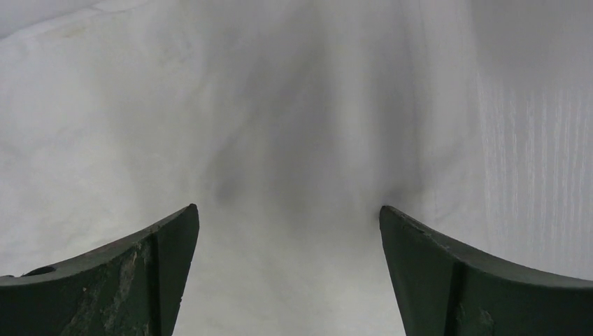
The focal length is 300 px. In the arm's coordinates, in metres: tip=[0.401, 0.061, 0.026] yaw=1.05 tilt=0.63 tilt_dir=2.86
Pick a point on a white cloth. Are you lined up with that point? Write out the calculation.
White cloth: pixel (287, 112)
Going straight down, the gripper lands at: (291, 206)
Offset right in the picture: about -0.002 m
Offset up in the picture: about 0.048 m
Picture right, in the arm's axes = (cos(yaw), sin(yaw)) = (cos(1.05), sin(1.05)) = (0.498, 0.867)
Picture up, in the arm's axes = (-sin(yaw), cos(yaw)) = (-0.867, 0.498)
Move = offset right * picture right + offset up * picture up = -0.002 * (0.498, 0.867) + 0.048 * (-0.867, 0.498) = (-0.043, 0.022) m
Goal = tip + move = (0.401, 0.061) + (-0.043, 0.022) = (0.358, 0.083) m
Distance to move = sqrt((-0.043)^2 + 0.022^2) = 0.048 m
Lined up (within 0.02 m)? 0.048 >= 0.02, so no
